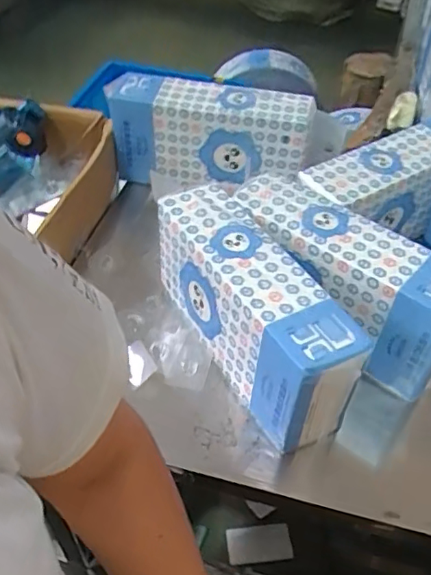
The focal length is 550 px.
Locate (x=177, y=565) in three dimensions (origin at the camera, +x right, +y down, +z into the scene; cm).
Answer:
(-2.8, 20.4, 39.3)

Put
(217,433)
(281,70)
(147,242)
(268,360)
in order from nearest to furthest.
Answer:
1. (268,360)
2. (217,433)
3. (147,242)
4. (281,70)

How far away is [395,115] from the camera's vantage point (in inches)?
40.66

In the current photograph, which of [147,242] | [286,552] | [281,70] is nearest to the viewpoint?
[147,242]

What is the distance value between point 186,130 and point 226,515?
37.06 inches

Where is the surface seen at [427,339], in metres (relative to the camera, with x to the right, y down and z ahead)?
(0.239, 0.059, 0.615)

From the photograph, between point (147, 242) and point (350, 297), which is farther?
point (147, 242)

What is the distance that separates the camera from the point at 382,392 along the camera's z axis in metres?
0.699

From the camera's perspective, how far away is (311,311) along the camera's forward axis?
57.2 cm

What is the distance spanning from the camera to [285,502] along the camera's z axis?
0.592 metres

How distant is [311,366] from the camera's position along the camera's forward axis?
519 mm

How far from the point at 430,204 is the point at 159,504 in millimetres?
647

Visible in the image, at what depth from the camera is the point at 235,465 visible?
0.610 metres

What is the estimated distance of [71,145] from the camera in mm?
952

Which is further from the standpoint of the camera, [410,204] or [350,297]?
[410,204]

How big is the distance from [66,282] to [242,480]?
37.1 centimetres

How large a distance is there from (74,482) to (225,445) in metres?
0.278

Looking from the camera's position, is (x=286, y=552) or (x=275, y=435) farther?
(x=286, y=552)

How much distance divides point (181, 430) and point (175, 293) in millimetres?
194

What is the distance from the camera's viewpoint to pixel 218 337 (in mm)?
665

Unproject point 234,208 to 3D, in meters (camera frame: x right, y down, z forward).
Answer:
(0.024, -0.098, 0.688)

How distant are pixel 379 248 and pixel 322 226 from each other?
7.4 centimetres

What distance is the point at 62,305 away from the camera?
0.299 meters
